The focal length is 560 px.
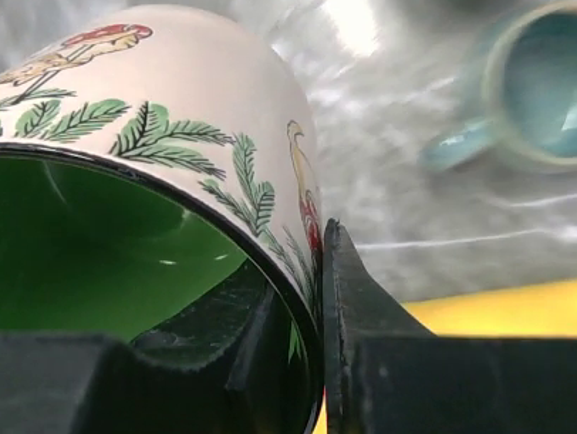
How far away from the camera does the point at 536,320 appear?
371 millimetres

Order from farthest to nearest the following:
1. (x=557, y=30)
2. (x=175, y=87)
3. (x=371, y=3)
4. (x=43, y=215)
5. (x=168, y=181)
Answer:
(x=371, y=3) → (x=557, y=30) → (x=43, y=215) → (x=175, y=87) → (x=168, y=181)

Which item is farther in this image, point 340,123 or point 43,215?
point 340,123

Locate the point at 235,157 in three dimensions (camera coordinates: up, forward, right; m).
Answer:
(0.012, 0.109, -0.010)

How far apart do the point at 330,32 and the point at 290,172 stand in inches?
11.64

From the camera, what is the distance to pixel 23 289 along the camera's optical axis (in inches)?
6.14

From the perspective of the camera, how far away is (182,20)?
0.497 feet

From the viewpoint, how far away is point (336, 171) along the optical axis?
16.03 inches

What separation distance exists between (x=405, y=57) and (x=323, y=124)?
0.076 metres

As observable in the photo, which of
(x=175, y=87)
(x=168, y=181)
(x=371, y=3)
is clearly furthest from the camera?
(x=371, y=3)

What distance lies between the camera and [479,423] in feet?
0.102

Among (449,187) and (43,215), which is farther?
(449,187)

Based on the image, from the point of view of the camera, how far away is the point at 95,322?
16.4 centimetres

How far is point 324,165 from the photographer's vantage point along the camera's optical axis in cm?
40.8

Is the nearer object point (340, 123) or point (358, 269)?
point (358, 269)

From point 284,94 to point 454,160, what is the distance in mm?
204

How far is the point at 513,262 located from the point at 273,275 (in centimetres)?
34.6

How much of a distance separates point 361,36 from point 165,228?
266 millimetres

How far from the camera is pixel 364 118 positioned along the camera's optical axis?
1.309ft

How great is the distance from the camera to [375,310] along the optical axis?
3.43 inches

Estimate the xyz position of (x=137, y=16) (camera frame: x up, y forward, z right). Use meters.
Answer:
(0.055, 0.152, -0.042)

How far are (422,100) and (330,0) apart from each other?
9.8cm

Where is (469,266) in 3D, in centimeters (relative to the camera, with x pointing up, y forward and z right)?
(-3.6, 40.5, 13.3)
